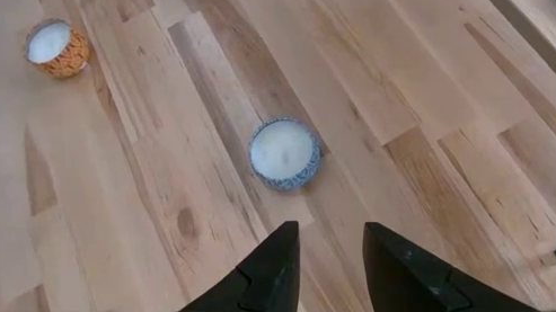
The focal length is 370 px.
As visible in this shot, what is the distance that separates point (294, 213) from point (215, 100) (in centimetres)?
14.8

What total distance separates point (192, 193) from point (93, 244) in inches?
4.42

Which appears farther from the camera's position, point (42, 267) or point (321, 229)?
point (42, 267)

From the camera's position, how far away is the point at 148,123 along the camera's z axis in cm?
40.2

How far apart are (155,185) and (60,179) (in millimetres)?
112

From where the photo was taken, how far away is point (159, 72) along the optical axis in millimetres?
420

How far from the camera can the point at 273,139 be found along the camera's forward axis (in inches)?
12.96

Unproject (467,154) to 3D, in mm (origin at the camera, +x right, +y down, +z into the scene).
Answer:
(170, -1, 317)

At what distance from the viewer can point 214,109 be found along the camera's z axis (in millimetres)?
389

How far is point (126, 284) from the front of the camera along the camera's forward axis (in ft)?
1.144

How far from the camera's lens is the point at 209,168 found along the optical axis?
14.52 inches

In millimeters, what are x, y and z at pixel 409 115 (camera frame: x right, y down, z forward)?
(125, -38, 340)

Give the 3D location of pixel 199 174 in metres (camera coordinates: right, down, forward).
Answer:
(-0.078, 0.018, 0.369)

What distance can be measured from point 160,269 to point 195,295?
4.3cm

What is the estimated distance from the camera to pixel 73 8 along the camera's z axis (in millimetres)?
480

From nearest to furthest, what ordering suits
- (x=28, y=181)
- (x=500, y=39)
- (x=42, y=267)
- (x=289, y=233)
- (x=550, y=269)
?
(x=289, y=233) → (x=550, y=269) → (x=500, y=39) → (x=42, y=267) → (x=28, y=181)

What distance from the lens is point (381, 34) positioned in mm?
375

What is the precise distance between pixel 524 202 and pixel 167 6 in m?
0.431

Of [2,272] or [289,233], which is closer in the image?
[289,233]

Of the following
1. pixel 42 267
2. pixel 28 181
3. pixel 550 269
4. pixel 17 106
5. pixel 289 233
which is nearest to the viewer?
pixel 289 233

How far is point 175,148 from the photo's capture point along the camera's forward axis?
1.262ft

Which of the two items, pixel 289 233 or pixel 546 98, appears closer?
pixel 289 233

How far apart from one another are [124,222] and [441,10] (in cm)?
38.4
